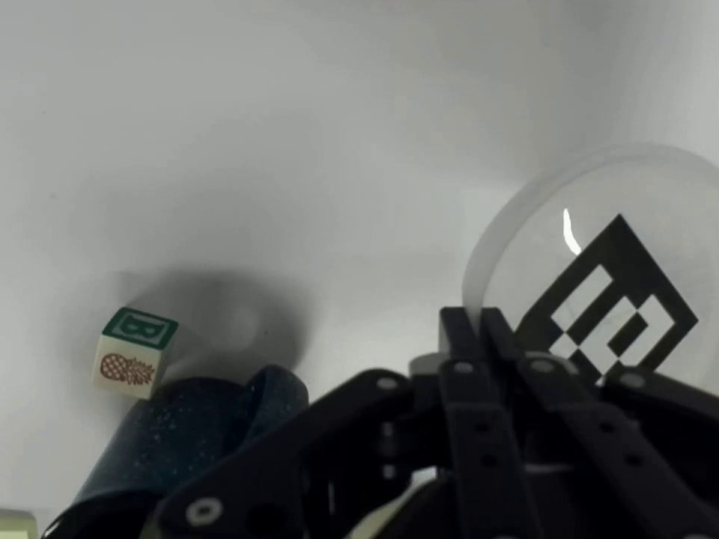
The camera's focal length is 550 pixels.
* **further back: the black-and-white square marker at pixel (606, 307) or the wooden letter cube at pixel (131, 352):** The wooden letter cube
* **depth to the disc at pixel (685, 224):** 7.1 in
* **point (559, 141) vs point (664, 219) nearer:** Point (664, 219)
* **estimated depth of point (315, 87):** 9.8 in
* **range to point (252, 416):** 9.8 in
